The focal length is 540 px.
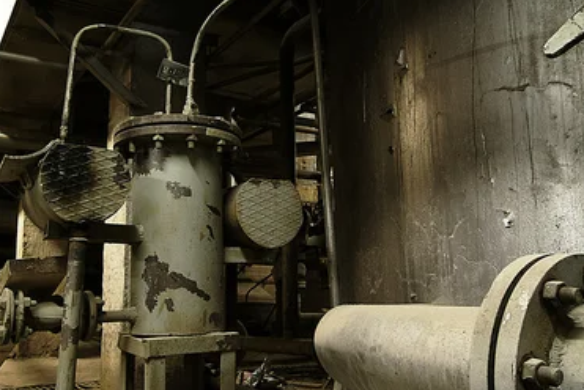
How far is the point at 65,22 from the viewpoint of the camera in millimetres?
2734

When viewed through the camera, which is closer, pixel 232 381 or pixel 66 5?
pixel 232 381

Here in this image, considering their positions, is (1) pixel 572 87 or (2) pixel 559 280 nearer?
(2) pixel 559 280

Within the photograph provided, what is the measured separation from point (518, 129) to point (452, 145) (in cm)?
24

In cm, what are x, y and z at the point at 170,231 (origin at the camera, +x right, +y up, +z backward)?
(-44, -13, -193)

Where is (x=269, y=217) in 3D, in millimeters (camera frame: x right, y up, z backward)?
(-87, -87, -2064)

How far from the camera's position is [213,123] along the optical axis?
6.65 ft

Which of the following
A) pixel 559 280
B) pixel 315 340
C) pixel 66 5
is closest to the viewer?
pixel 559 280

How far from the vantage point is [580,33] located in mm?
899

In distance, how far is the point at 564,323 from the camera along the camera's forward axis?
85 centimetres

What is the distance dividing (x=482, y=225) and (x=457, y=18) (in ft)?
2.62

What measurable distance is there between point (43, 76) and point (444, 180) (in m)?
2.71

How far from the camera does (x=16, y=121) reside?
14.4 feet

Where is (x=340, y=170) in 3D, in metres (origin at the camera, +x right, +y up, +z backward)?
(0.23, 0.12, -2.65)

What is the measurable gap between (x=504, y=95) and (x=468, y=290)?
698 millimetres

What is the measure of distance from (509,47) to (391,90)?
52 centimetres

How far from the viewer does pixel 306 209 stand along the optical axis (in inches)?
147

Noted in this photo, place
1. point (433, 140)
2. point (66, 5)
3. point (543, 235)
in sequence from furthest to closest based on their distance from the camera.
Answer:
point (66, 5) → point (433, 140) → point (543, 235)

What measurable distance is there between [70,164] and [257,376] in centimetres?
194

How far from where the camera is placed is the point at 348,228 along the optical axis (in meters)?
2.55

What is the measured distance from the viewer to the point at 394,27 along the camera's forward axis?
2349 millimetres

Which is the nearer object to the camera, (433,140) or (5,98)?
(433,140)

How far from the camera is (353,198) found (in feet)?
8.27
